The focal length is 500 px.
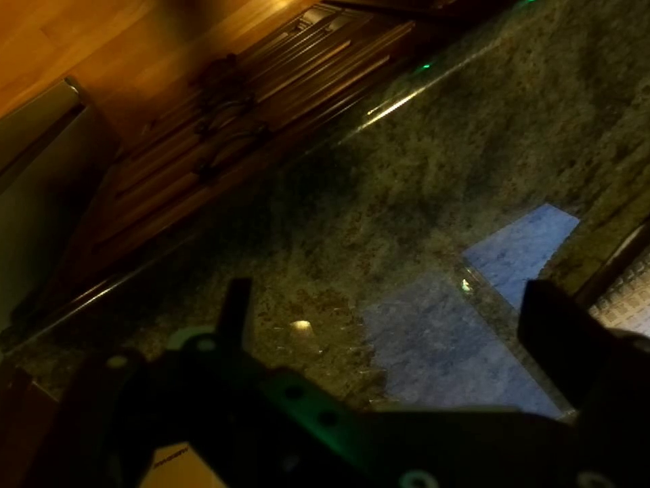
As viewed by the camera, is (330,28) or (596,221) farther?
(330,28)

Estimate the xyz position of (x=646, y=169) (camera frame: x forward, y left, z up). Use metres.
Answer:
(0.510, -0.313, 0.073)

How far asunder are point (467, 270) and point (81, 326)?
383 mm

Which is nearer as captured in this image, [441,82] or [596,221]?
[441,82]

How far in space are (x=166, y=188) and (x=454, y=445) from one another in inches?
21.62

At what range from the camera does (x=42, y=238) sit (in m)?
0.707

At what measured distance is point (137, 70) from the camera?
1202 mm

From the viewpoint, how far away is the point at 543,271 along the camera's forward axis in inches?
21.40

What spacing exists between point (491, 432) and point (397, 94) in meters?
0.368

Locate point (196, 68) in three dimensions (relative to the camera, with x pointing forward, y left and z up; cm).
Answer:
(122.7, 32.4, 43.9)

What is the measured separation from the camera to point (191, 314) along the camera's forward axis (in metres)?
0.472

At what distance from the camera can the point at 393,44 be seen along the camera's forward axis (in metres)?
0.539

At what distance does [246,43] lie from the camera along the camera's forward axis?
4.005ft

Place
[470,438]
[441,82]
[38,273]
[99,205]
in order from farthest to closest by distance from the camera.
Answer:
1. [99,205]
2. [38,273]
3. [441,82]
4. [470,438]

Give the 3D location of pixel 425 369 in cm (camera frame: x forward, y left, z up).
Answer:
(57.2, -11.3, -14.2)

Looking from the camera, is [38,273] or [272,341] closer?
[272,341]

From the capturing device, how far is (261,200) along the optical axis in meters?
0.435

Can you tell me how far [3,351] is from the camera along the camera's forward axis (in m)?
0.451

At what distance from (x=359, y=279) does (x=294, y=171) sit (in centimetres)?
13.2

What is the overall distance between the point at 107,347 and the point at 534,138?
44.6cm

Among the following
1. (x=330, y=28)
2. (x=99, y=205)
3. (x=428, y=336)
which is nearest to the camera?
(x=428, y=336)

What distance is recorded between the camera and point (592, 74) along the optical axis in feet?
1.471

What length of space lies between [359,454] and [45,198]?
0.837 m
